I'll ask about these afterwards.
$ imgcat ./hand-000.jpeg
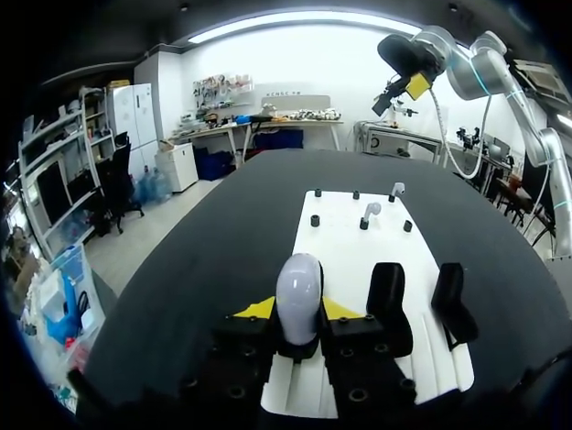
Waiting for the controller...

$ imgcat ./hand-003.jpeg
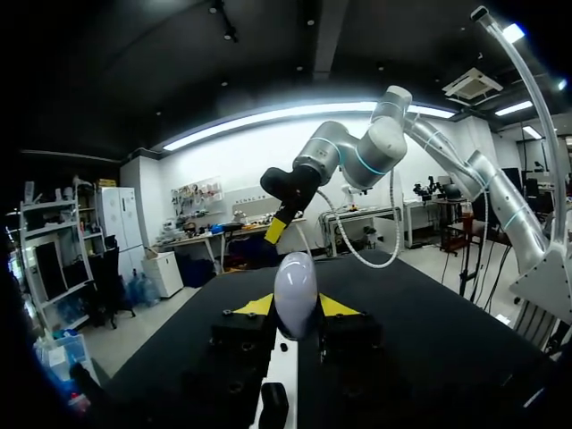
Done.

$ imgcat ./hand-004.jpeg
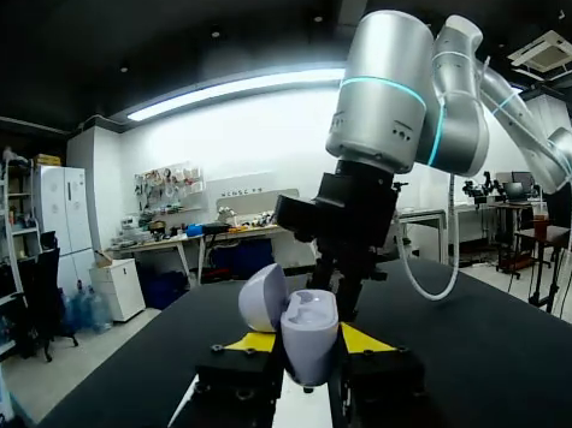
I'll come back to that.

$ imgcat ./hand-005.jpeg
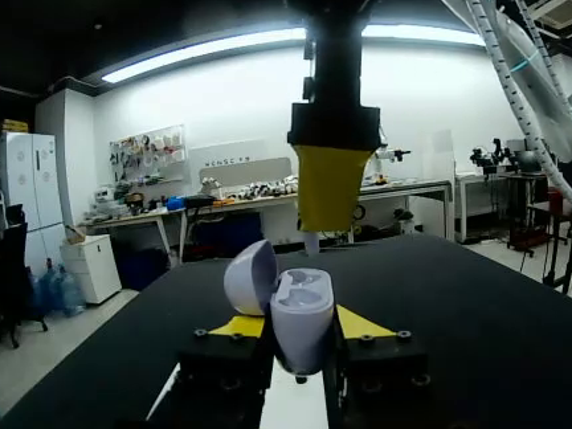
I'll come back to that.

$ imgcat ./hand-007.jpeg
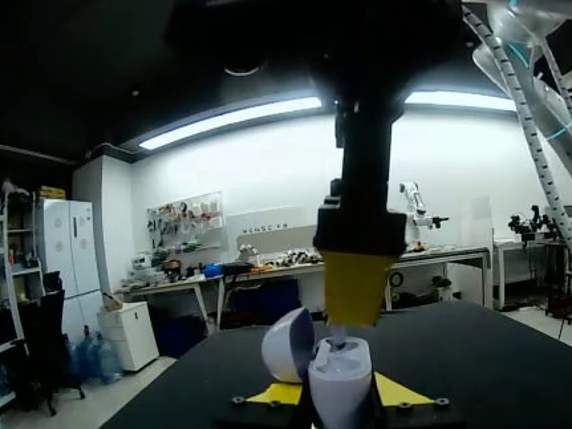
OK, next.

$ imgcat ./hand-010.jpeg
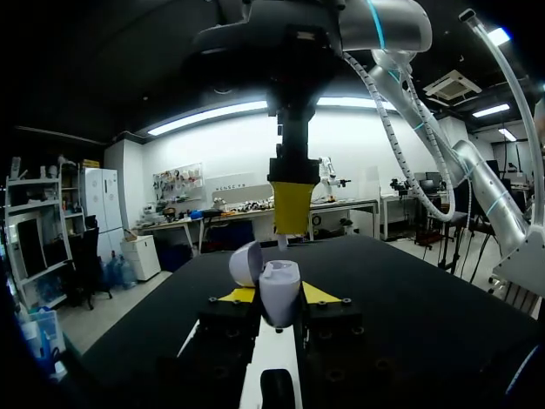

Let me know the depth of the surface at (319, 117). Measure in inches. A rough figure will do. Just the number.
120

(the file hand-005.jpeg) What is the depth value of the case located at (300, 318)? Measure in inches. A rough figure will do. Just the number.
4

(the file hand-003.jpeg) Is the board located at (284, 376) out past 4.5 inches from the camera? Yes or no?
yes

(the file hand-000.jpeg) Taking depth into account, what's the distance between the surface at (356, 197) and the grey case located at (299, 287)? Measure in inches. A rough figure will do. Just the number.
9

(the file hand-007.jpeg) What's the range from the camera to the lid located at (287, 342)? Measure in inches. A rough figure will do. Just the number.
4

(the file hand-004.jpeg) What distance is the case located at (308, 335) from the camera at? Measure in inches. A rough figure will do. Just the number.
4

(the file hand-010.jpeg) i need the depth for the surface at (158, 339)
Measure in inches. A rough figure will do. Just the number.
8

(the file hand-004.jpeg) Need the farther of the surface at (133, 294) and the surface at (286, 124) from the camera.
surface at (286, 124)

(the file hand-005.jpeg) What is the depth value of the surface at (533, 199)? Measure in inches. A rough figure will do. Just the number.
90

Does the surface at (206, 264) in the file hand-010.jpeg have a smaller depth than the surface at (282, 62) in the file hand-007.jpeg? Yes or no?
yes

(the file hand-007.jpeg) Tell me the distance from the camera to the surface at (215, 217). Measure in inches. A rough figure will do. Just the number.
130

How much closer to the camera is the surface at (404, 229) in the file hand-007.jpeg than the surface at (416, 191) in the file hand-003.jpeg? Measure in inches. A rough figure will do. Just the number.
99

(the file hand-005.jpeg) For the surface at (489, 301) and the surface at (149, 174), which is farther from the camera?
surface at (149, 174)

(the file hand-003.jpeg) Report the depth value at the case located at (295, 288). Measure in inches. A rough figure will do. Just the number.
4

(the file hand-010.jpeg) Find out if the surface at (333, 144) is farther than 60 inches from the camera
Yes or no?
yes

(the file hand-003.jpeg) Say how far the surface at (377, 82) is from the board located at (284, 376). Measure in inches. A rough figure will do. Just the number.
152

